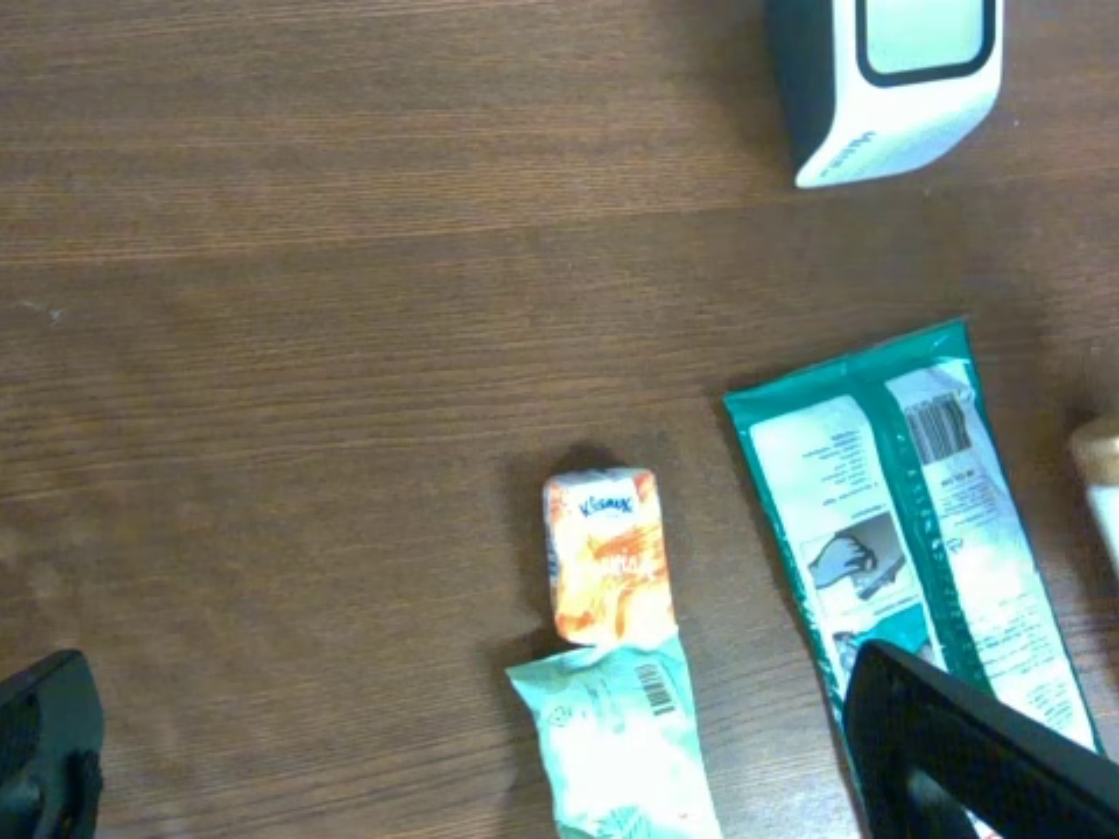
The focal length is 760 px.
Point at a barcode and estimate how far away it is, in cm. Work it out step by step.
Location: (938, 429)
Endpoints: (930, 402), (948, 455)
Size in pixels = sqrt((948 - 930)**2 + (455 - 402)**2) = 56 px
Physical size ~ 2.9 cm
Depth = focal length * physical size / size in pixels = 760 * 2.9 / 56 = 39.4 cm
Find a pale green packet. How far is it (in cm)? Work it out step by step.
Location: (607, 698)
Endpoints: (545, 763), (696, 734)
Size in pixels = sqrt((696 - 545)**2 + (763 - 734)**2) = 154 px
Physical size ~ 6.8 cm
Depth = focal length * physical size / size in pixels = 760 * 6.8 / 154 = 33.6 cm
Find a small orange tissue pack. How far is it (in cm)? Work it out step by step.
Location: (607, 555)
Endpoints: (598, 472), (617, 644)
Size in pixels = sqrt((617 - 598)**2 + (644 - 472)**2) = 173 px
Physical size ~ 7.9 cm
Depth = focal length * physical size / size in pixels = 760 * 7.9 / 173 = 34.7 cm
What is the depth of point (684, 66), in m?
0.407
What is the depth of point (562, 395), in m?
0.379
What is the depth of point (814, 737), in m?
0.378
